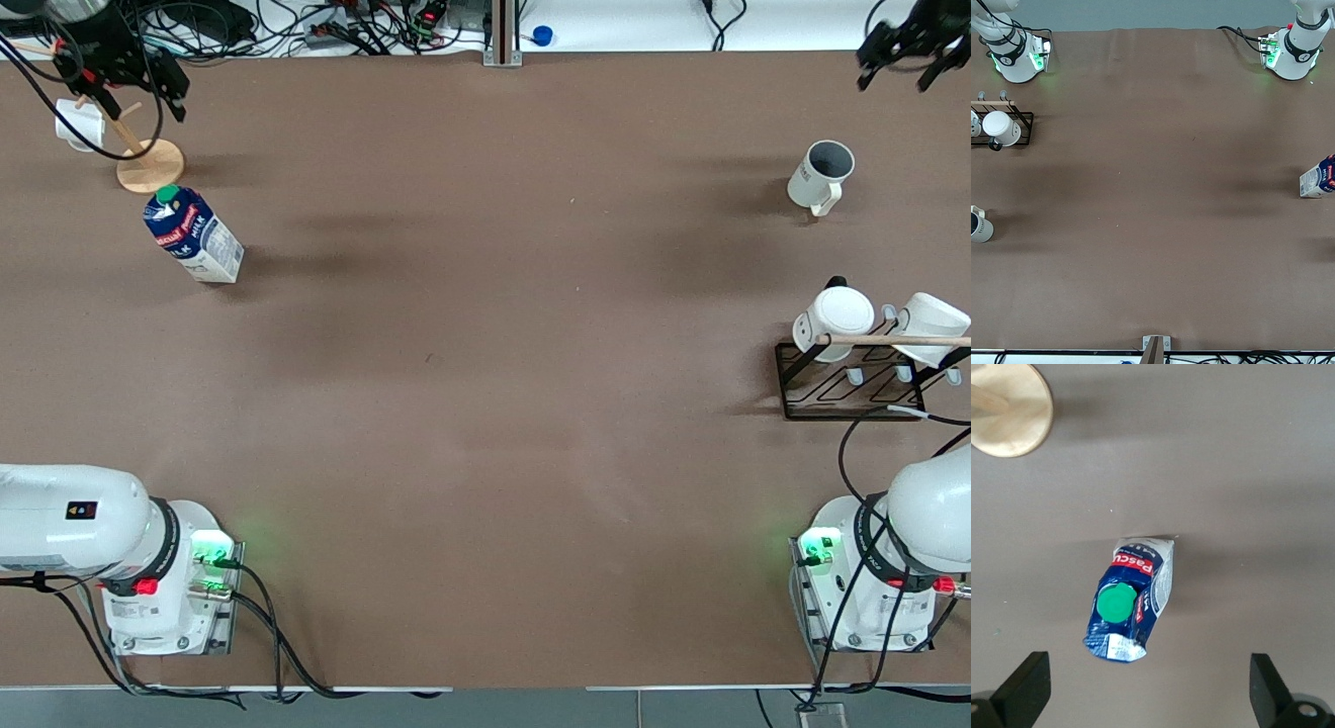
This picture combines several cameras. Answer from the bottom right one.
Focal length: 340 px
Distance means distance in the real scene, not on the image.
point-to-point distance the point at x=1010, y=703–the point at x=1070, y=718 - 492 millimetres
the carton at x=1129, y=598 depth value - 293 millimetres
camera range to the point at x=1010, y=703 - 119 millimetres
